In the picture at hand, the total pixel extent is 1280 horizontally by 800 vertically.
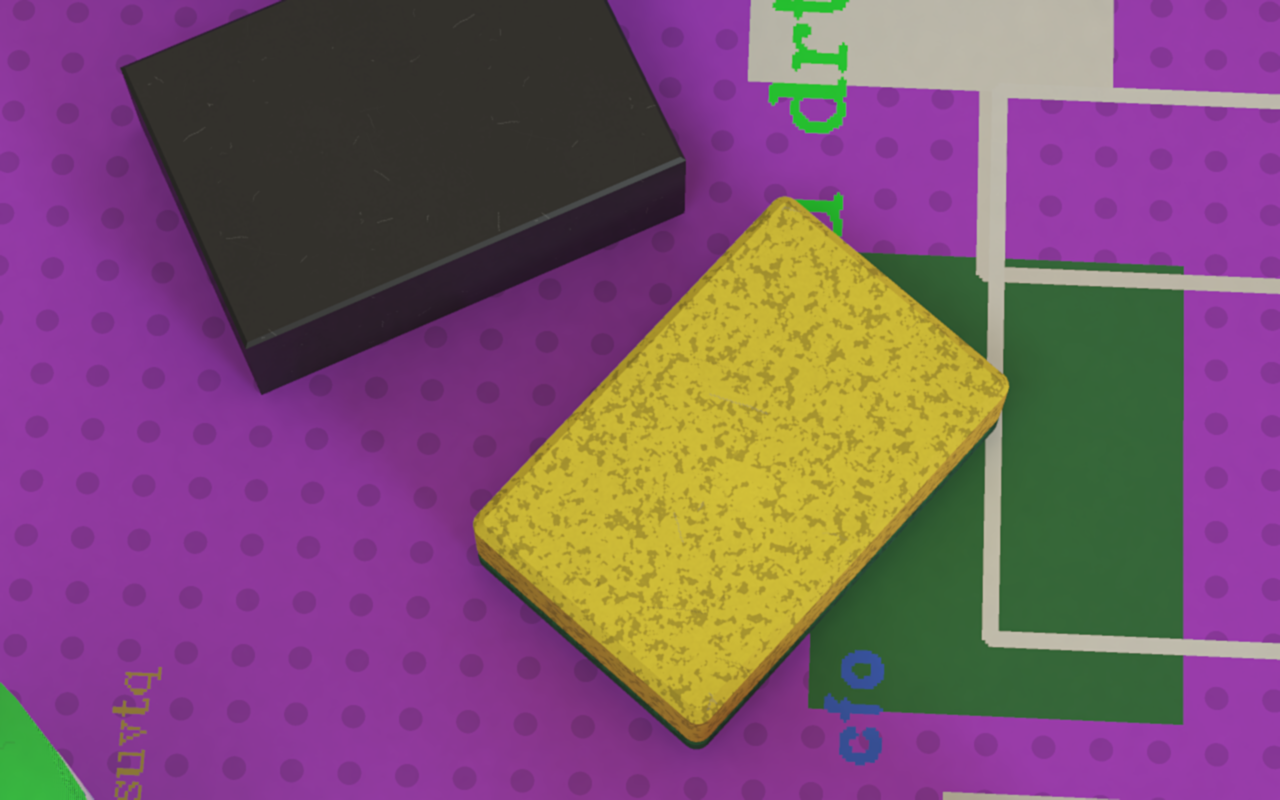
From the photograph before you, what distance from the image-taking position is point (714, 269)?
672 millimetres

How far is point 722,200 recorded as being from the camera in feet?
2.31

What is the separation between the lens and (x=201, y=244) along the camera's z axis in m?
0.67

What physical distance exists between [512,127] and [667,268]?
0.148 ft

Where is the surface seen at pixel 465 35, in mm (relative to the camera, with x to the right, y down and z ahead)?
(-33, -68, 680)

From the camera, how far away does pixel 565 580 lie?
0.65 meters

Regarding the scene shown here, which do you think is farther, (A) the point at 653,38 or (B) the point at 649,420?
(A) the point at 653,38

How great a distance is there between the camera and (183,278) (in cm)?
69.8

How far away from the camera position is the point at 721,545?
656mm

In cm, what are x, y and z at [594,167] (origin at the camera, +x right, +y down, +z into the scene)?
(-0.8, -4.3, 67.2)

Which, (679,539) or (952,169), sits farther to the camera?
(952,169)

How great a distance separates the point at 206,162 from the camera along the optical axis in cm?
67.3

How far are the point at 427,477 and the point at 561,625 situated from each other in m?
0.04

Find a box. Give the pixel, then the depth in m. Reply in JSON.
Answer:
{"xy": [399, 161], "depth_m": 0.673}

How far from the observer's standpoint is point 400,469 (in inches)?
27.03

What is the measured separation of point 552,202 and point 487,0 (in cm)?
4.2

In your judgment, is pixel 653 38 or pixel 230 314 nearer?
pixel 230 314

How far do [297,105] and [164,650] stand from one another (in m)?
0.10
